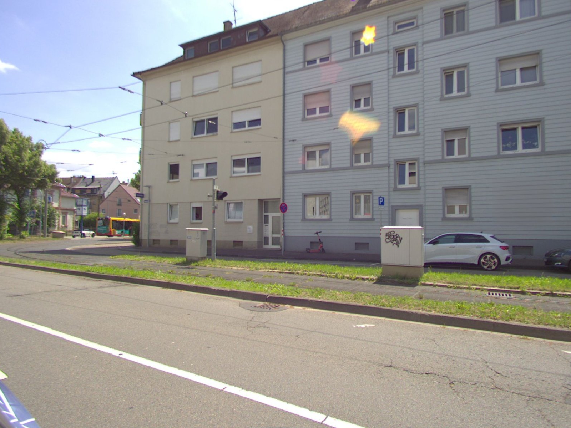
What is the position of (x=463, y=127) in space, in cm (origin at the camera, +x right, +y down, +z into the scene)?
(893, -423, 1802)

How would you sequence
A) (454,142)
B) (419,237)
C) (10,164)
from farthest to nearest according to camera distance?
(10,164) > (454,142) > (419,237)

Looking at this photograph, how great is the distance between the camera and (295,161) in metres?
21.9

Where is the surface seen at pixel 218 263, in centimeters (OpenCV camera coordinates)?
(-220, 157, 1166)

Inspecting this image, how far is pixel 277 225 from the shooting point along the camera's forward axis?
2310cm

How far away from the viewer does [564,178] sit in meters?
16.0

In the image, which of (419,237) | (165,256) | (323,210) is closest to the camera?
(419,237)

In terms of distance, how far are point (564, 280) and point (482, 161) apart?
10.6 metres

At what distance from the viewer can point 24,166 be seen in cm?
3519

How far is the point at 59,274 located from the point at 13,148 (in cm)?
3321

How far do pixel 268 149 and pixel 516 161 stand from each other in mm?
13427

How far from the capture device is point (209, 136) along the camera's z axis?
2493 centimetres

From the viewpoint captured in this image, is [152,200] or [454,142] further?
[152,200]

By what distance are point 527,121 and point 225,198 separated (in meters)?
18.6

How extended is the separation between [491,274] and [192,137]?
21.6 meters

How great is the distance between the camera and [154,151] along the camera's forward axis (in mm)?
27287

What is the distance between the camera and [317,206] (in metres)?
21.4

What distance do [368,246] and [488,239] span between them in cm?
662

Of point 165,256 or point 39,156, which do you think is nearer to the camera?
point 165,256

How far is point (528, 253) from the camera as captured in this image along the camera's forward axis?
1488cm

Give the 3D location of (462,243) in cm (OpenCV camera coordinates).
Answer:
(676, 108, 1367)

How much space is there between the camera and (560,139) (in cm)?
1608

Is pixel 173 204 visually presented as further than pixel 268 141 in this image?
Yes
